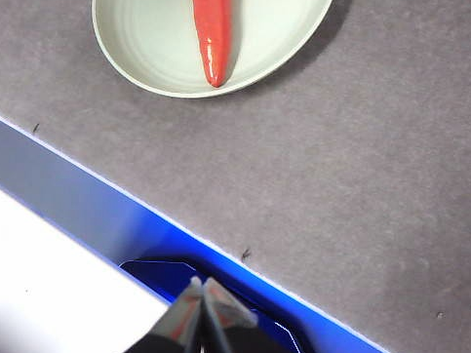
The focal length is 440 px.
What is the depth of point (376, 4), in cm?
32.8
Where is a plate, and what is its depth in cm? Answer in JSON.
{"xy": [144, 29], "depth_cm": 37.8}
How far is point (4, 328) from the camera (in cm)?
36.8
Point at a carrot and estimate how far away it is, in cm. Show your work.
Location: (216, 56)
Opposite edges: (197, 31), (230, 31)
Size in pixels = 230 - 197 = 33 px
Physical size ~ 2.6 cm
Depth = focal length * physical size / size in pixels = 440 * 2.6 / 33 = 34.7 cm
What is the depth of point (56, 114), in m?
0.384
